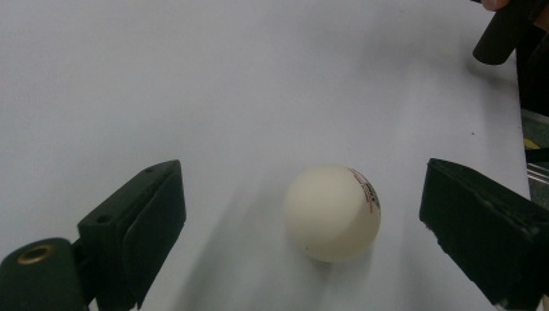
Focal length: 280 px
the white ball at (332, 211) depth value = 4.1 inches
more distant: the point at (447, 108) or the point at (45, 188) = The point at (447, 108)
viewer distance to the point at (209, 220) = 5.3 inches
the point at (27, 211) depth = 5.0 inches
